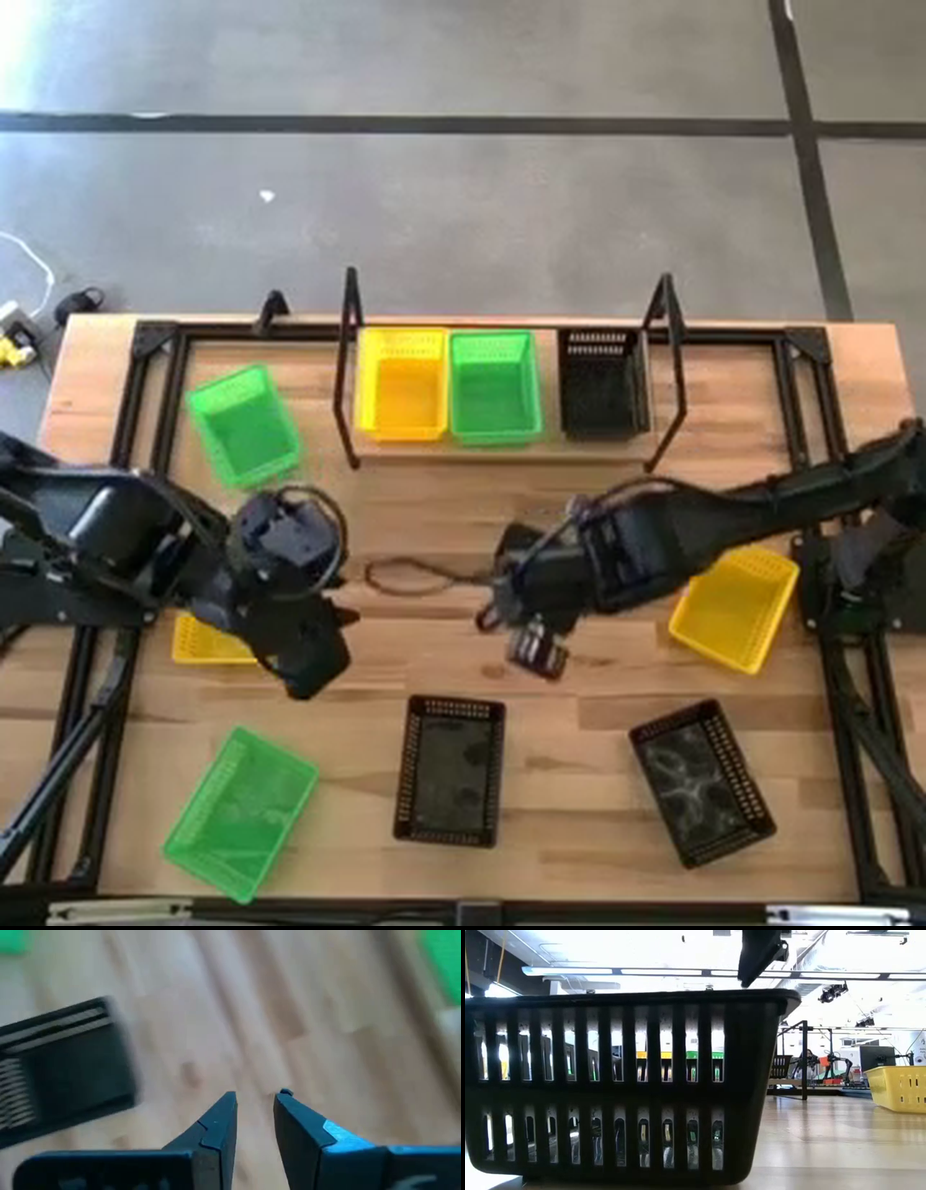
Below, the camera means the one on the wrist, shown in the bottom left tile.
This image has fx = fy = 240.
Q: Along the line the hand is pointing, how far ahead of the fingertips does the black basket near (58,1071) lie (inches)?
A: 6.2
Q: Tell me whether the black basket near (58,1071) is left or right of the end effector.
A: left
